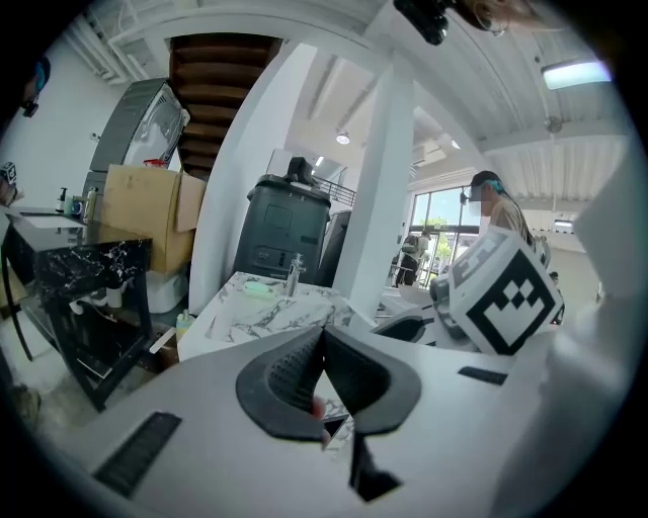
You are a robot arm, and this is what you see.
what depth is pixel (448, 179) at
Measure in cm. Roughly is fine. The camera is 461 centimeters from pixel (448, 179).
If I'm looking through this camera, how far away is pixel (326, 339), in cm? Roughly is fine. About 10 centimeters from the camera.
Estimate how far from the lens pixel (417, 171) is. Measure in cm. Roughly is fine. I'd estimate 535 centimeters.
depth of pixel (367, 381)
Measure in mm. Roughly 63 millimeters.
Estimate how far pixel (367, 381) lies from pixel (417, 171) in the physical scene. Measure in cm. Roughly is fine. Approximately 757 centimeters.
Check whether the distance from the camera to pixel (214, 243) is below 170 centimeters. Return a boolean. true
